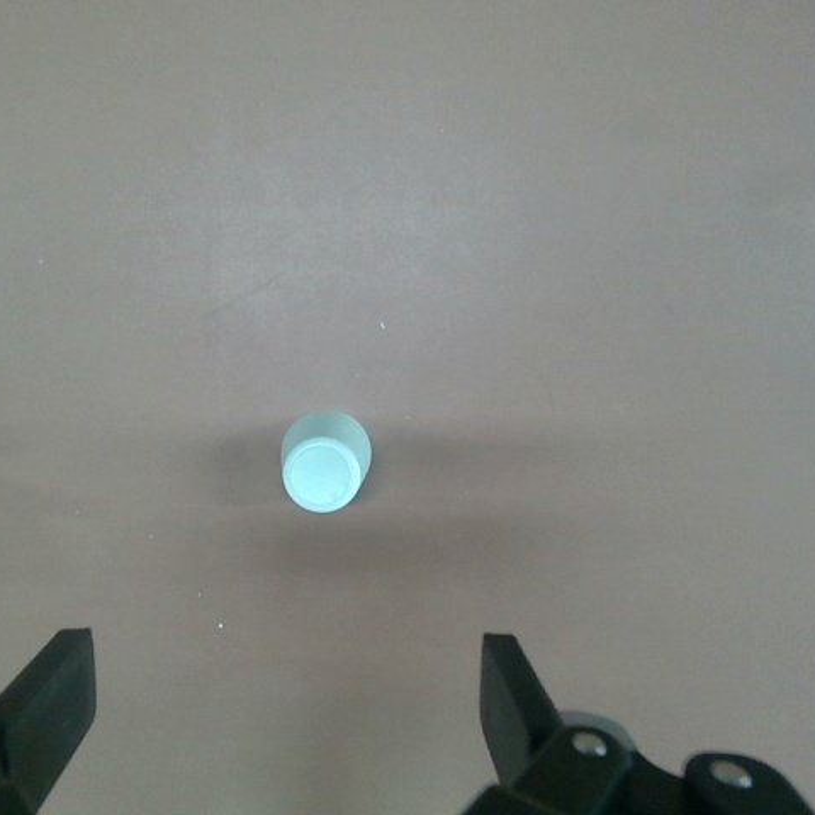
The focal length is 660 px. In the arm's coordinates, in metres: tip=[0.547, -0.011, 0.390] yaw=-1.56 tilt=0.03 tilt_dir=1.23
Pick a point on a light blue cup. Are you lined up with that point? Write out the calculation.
Light blue cup: at (325, 445)
Going straight down, the gripper lands at: (333, 449)
Offset right in the picture ≈ -0.006 m
Offset up in the picture ≈ 0.003 m
Picture right, in the arm's axes = (cos(yaw), sin(yaw)) = (cos(-1.56), sin(-1.56)) = (0.011, -1.000)
Picture up, in the arm's axes = (-sin(yaw), cos(yaw)) = (1.000, 0.011)
Move = offset right × picture right + offset up × picture up = -0.006 × (0.011, -1.000) + 0.003 × (1.000, 0.011) = (0.003, 0.006) m
New position = tip + move = (0.547, -0.011) + (0.003, 0.006) = (0.550, -0.005) m
Length of the move = √(0.003² + 0.006²) = 0.007 m
Lined up (within 0.02 m)? 0.007 < 0.02, so yes
